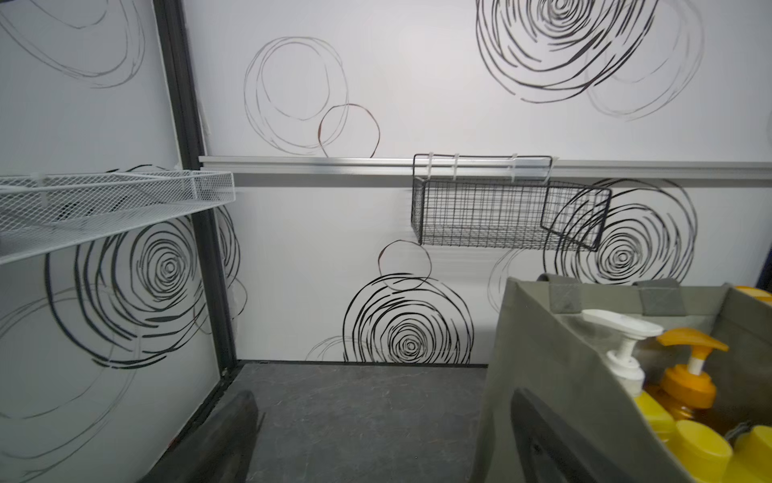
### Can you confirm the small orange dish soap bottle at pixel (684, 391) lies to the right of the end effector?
yep

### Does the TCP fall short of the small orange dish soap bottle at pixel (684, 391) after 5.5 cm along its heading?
yep

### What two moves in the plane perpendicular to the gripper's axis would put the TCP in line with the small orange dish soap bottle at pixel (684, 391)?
30.0 cm right; 15.4 cm down

